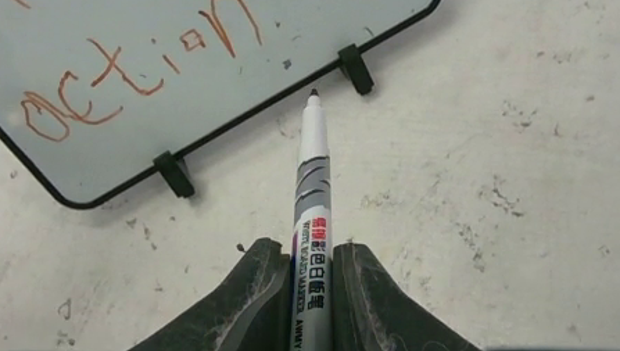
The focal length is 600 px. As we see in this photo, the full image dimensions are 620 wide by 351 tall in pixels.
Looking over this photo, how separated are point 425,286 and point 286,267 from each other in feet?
0.738

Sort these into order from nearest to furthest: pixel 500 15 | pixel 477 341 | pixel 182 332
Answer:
pixel 182 332, pixel 477 341, pixel 500 15

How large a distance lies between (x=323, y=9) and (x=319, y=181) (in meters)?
0.243

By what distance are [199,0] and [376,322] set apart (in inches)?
12.56

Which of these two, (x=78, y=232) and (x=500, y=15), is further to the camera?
(x=78, y=232)

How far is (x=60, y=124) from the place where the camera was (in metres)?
0.389

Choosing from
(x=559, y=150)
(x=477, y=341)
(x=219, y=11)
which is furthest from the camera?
(x=219, y=11)

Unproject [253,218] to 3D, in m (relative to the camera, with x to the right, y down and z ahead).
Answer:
(-0.037, 0.028, 0.397)

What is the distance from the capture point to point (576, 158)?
0.344 metres

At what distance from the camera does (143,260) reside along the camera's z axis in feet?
1.351

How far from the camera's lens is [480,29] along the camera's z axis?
1.337ft

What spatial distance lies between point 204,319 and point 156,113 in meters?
0.325

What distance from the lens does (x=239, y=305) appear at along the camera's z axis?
95 mm

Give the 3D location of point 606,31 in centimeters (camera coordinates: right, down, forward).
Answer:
(18.8, -9.1, 37.5)

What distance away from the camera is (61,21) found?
360mm

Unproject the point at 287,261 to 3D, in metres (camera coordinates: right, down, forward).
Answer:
(-0.005, 0.019, 0.136)

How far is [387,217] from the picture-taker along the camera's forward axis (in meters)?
0.367

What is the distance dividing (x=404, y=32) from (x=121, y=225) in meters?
0.244

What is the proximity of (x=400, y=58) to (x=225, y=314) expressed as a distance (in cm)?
35.1

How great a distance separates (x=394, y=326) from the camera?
0.086 metres

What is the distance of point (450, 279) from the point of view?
0.337 metres

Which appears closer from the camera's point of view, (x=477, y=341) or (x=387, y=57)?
(x=477, y=341)
